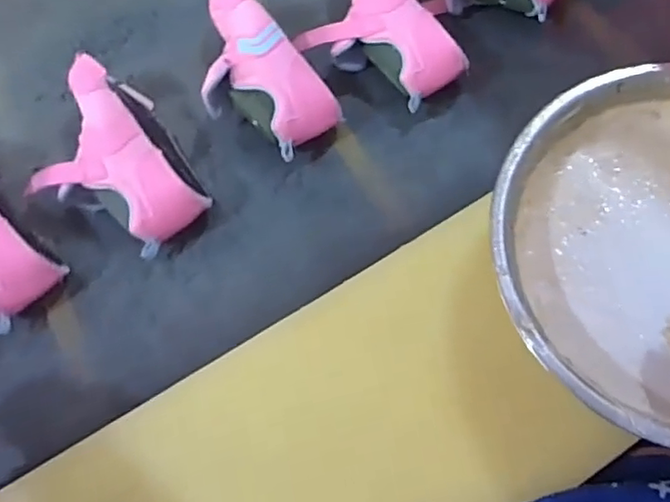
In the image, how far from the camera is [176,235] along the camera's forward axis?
0.695m

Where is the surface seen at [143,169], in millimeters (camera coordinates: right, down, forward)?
(-194, -88, 673)

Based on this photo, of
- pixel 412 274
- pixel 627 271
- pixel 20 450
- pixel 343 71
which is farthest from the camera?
pixel 343 71

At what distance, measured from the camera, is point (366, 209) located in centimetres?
67.2

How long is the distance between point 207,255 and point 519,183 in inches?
13.91

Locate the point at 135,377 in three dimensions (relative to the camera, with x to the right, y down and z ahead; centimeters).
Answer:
(-18.8, 12.3, 64.9)

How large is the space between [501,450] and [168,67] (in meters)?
0.642

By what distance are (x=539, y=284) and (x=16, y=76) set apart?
697 millimetres

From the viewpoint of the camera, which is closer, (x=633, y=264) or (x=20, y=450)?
(x=633, y=264)

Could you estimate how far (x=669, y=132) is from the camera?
538mm

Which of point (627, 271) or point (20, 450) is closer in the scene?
point (627, 271)

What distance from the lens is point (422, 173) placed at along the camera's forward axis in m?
0.670

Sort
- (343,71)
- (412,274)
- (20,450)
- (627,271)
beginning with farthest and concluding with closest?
(343,71), (20,450), (412,274), (627,271)

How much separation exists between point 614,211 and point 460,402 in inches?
8.99

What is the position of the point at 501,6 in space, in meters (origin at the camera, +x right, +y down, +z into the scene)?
(0.224, -0.330, 0.755)

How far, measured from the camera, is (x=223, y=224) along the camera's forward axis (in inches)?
27.88

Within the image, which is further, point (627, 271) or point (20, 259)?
point (20, 259)

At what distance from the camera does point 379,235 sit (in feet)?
2.145

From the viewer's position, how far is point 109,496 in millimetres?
571

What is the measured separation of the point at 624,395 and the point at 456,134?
1.132 feet

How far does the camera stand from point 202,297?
666 mm

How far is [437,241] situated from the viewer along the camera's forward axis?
0.572 metres

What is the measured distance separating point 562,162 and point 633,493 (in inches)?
11.55
